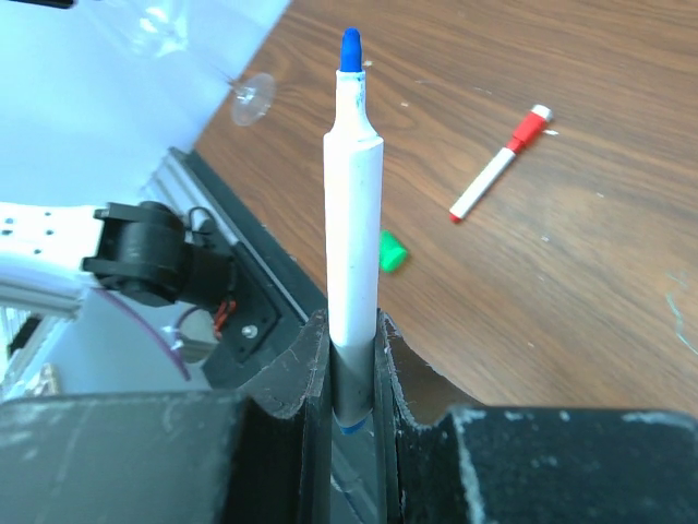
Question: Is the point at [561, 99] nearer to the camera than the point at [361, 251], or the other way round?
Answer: The point at [361, 251], by the look of it.

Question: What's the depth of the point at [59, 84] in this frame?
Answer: The point at [59, 84] sits about 54.1 cm away.

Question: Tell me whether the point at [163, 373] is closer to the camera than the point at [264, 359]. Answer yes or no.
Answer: No

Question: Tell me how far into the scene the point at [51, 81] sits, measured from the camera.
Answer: Close to 53.5 cm.

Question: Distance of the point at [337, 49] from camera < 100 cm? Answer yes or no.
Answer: Yes

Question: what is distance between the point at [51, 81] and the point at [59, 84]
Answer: They're about 0.8 cm apart.

